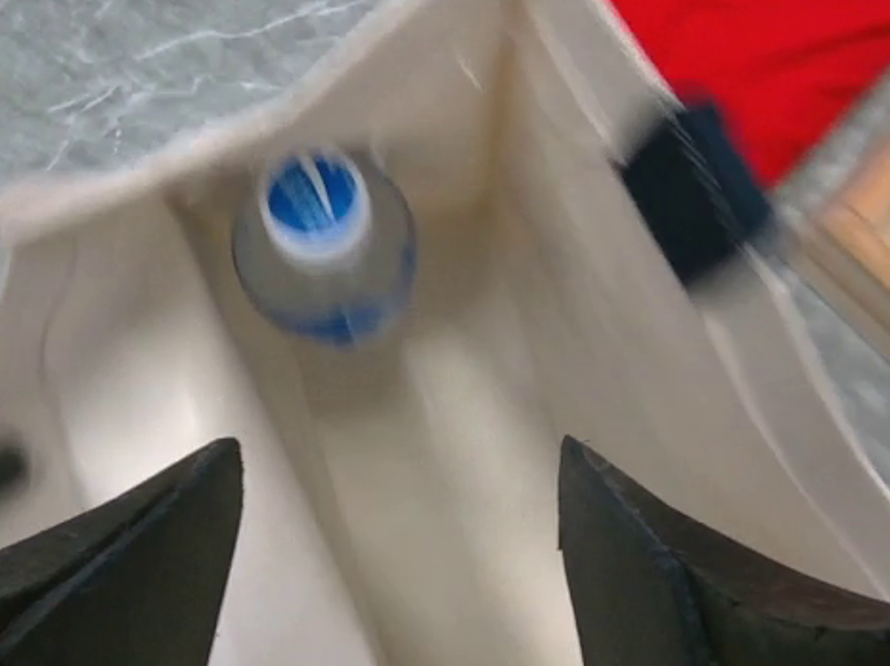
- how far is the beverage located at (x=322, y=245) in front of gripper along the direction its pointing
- 7.5 centimetres or so.
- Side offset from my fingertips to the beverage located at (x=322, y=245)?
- About 2.3 centimetres left.
